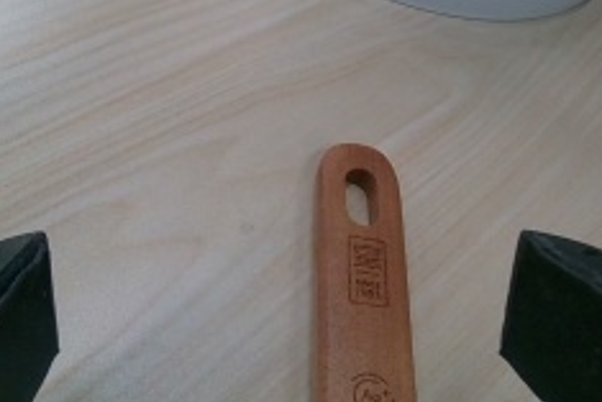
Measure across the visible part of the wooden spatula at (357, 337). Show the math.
Physical size ≈ 2.5 cm
Edge pixels: (316, 337), (411, 337)
Size in the image = 411 - 316 = 95 px
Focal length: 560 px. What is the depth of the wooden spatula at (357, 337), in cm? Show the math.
Depth = focal length · physical size / size in the image = 560 · 2.5 / 95 = 14.7 cm
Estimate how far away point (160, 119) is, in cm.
17.3
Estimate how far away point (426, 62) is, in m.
0.209
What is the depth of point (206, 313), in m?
0.145
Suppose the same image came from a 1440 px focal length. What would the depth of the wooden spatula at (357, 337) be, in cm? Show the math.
Depth = focal length · physical size / size in the image = 1440 · 2.5 / 95 = 37.9 cm
